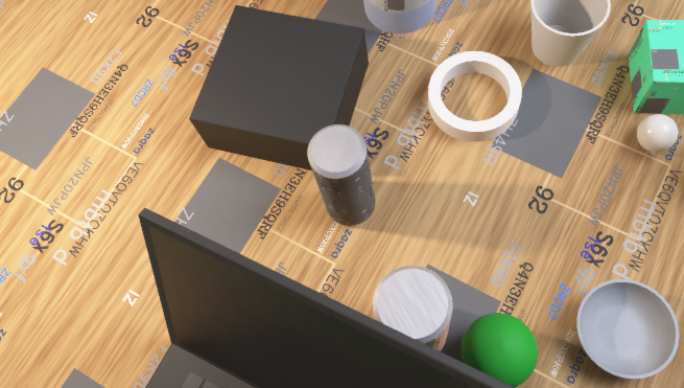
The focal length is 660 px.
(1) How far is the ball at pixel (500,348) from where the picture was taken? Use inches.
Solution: 22.4 in
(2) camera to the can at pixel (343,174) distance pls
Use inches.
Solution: 22.7 in
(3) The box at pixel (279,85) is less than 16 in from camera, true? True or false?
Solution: false
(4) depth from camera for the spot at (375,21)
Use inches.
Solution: 30.7 in
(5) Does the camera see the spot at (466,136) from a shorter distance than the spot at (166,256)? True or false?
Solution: false
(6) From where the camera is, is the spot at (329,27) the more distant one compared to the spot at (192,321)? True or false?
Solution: true
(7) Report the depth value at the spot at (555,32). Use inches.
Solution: 26.5 in
